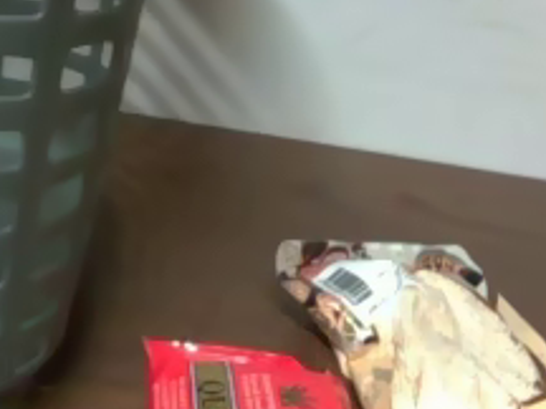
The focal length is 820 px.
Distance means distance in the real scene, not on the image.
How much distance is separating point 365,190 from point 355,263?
0.536ft

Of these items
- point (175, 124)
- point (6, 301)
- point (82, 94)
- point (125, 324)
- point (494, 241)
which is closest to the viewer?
point (82, 94)

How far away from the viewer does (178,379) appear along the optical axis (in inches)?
13.04

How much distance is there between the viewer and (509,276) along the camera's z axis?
518 mm

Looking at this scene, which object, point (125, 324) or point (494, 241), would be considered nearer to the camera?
point (125, 324)

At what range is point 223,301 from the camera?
0.431 m

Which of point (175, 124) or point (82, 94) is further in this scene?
point (175, 124)

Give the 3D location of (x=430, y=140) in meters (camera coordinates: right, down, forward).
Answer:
(0.116, -0.047, 0.642)

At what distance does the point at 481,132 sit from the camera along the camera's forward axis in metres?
0.642

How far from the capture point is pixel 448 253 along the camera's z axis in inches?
19.36

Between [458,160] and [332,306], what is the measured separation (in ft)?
0.934

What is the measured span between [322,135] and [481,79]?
0.391 ft

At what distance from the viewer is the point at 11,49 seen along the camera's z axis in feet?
0.652

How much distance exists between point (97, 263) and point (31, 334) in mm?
161

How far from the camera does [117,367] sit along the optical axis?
1.200 feet

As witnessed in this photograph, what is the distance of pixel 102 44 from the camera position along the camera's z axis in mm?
231

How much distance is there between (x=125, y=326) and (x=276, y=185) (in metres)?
0.196

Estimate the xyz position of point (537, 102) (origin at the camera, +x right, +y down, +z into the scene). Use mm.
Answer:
(189, -73, 631)

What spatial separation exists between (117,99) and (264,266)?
9.29 inches

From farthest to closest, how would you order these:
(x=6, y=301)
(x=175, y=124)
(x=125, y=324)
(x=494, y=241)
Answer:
(x=175, y=124) → (x=494, y=241) → (x=125, y=324) → (x=6, y=301)

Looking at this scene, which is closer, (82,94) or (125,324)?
(82,94)

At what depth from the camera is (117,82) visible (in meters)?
0.240

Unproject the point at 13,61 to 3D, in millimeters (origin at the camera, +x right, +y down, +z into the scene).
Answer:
(-68, -37, 209)
